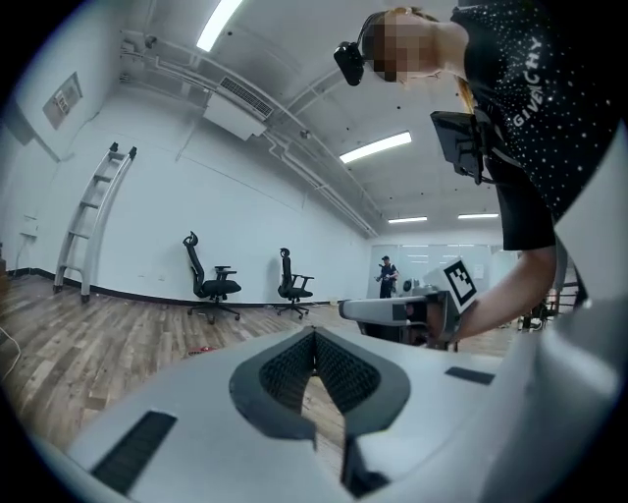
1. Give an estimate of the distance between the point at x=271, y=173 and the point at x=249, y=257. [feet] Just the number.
6.0
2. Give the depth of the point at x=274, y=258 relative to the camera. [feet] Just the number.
9.8
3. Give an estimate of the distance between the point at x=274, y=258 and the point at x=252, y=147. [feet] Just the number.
7.7
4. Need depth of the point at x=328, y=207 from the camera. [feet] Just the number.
14.2
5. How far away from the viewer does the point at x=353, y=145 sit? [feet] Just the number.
9.7
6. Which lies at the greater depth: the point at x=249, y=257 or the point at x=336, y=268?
point at x=336, y=268
